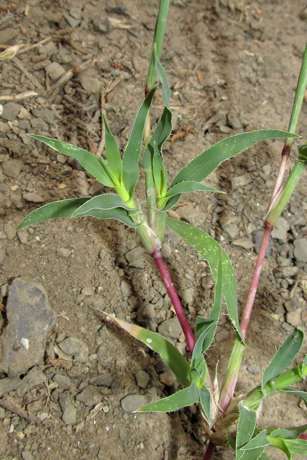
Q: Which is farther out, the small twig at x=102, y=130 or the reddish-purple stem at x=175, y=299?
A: small twig
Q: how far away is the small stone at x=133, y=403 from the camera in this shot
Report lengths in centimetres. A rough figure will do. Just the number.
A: 20
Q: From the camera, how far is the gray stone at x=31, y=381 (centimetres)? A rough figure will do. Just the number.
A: 19
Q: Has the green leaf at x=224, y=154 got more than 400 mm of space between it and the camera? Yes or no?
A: no
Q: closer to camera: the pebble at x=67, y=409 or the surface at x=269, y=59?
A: pebble at x=67, y=409
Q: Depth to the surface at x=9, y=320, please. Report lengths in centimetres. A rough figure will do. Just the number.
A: 20
